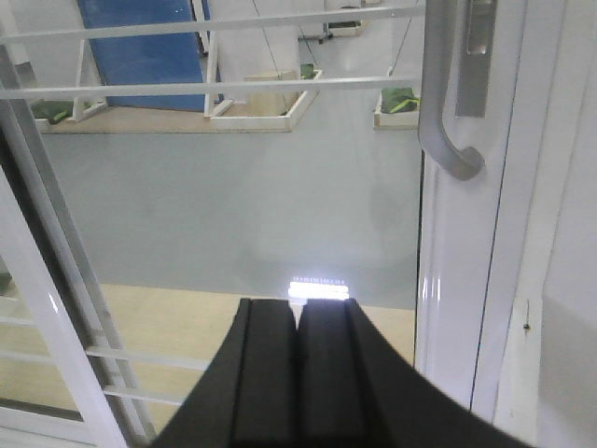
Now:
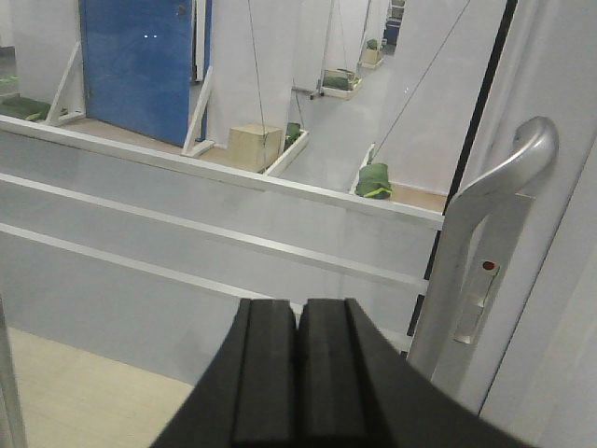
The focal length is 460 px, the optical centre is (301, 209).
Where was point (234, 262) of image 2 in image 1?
[246, 46]
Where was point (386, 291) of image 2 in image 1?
[395, 25]
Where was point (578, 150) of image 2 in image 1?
out of view
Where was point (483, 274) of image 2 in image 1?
out of view
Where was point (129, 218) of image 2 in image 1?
[142, 32]
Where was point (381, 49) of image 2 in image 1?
out of view
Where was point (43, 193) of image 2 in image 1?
[62, 34]
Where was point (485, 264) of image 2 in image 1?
out of view
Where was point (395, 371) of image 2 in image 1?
on the gripper
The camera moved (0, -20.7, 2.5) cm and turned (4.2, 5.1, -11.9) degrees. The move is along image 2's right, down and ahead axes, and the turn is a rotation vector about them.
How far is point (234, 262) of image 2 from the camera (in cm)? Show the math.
In image 1: (246, 46)
Lens distortion: small
With the camera's turn undone = (246, 46) rotated by (-4.2, -5.1, 11.9) degrees = (237, 69)
Shift in y = 69 - 262 = -193 px
Pixels from centre = 69 - 209 = -140 px
Depth = (focal length * move down - pixels from centre * move ahead) / shift = (460 * (-20.7) - (-140) * 2.5) / (-193) = (-9522 - (-350)) / (-193) = -9172 / (-193) = 47.5 cm
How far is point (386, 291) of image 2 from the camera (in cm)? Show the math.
In image 1: (395, 25)
Lens distortion: small
With the camera's turn undone = (395, 25) rotated by (-4.2, -5.1, 11.9) degrees = (382, 84)
Shift in y = 84 - 291 = -207 px
Pixels from centre = 84 - 209 = -125 px
Depth = (focal length * move down - pixels from centre * move ahead) / shift = (460 * (-20.7) - (-125) * 2.5) / (-207) = (-9522 - (-312.5)) / (-207) = -9209.5 / (-207) = 44.5 cm
